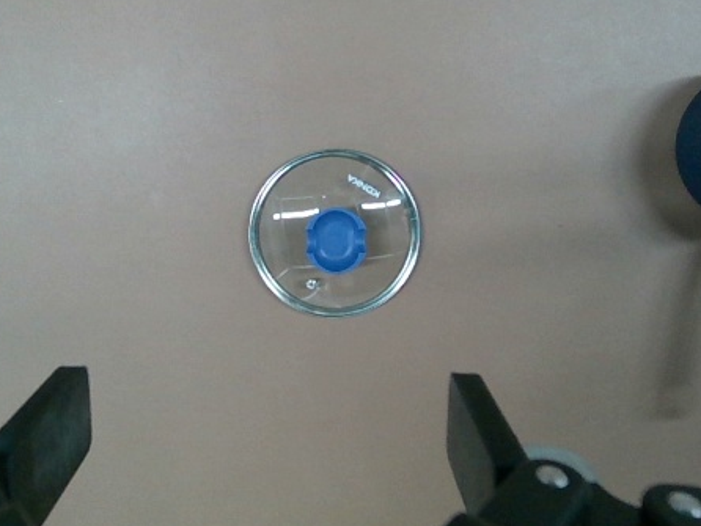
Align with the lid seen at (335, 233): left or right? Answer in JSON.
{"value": "right"}
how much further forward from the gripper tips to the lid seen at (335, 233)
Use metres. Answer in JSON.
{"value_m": 0.409}
